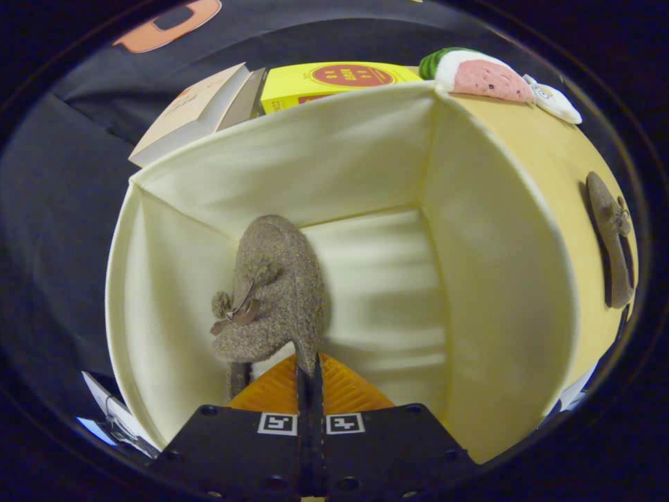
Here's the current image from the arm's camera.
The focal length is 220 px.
(1) What's the z-distance of the surface at x=244, y=116 from the camera?
a) 3 inches b) 9 inches c) 5 inches d) 2 inches
Solution: b
(2) Need to know the nearer one: the surface at x=410, y=336 or the surface at x=163, y=158.
a) the surface at x=163, y=158 b) the surface at x=410, y=336
Solution: a
(3) Find the distance between the pale book at pixel x=192, y=114 and the camera.
a) 16 inches b) 7 inches
Solution: b
(4) Based on this photo, what's the distance between the surface at x=371, y=328 and the pale book at pixel x=192, y=114?
a) 41 inches b) 24 inches c) 14 inches d) 70 inches
Solution: c
(5) Give me the depth of the surface at x=387, y=211.
a) 48 inches b) 27 inches c) 8 inches d) 15 inches
Solution: c
(6) Distance of the surface at x=388, y=226 from the lens?
a) 8 inches b) 5 inches
Solution: a
(7) Say which is more distant from the camera: the surface at x=183, y=175 or the surface at x=371, y=328.
a) the surface at x=371, y=328 b) the surface at x=183, y=175
Solution: a
